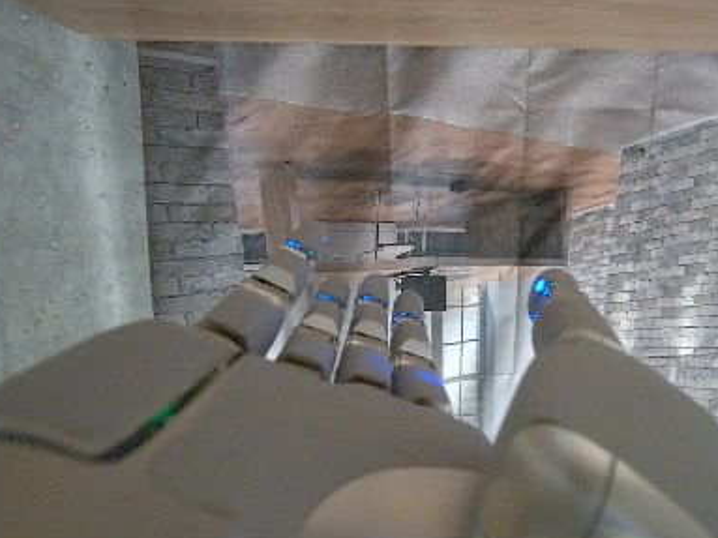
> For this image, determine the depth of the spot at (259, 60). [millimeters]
621
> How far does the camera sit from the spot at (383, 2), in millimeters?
484
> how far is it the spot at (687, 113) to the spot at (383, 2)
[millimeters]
527
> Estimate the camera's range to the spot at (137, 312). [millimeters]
688
